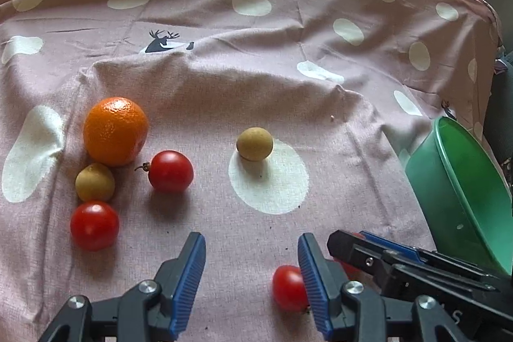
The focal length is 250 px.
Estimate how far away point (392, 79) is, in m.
0.413
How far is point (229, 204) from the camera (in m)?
0.174
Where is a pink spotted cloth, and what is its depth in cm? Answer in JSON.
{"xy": [228, 24], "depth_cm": 30.3}
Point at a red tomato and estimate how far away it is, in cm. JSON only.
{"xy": [94, 221], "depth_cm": 11.4}
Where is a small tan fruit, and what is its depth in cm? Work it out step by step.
Position in the image: (253, 142)
Endpoints: (236, 144), (273, 144)
Size in pixels = 273 − 236 = 37 px
Real size ≈ 2.8 cm
Distance = focal length × real size ÷ size in pixels = 250 × 2.8 ÷ 37 = 18.9 cm
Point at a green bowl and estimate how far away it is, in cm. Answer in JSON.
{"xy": [462, 195], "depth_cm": 14.6}
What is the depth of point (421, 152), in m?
0.214
